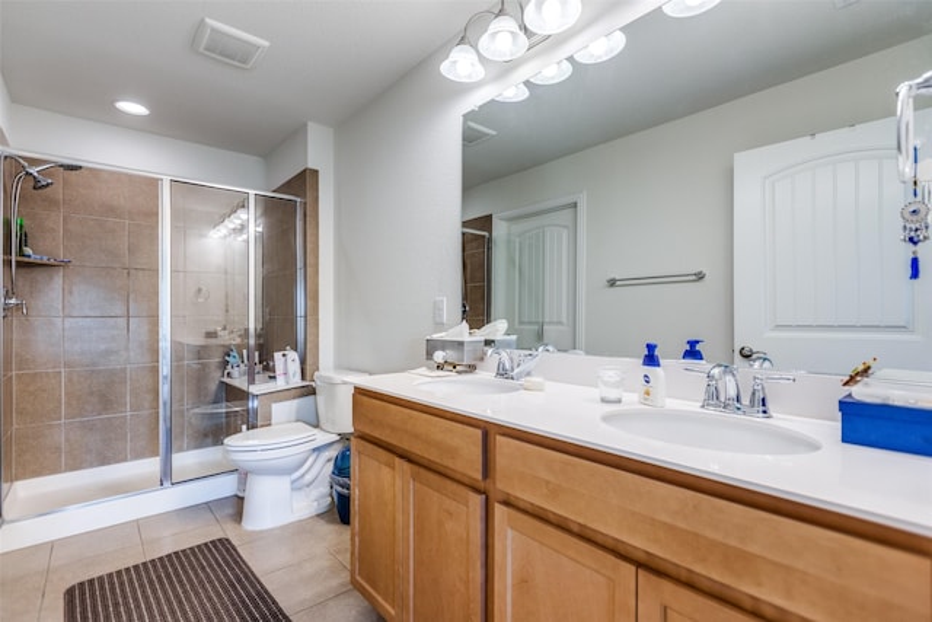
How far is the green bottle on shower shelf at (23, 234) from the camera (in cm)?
244.5
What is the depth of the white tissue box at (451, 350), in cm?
182.2
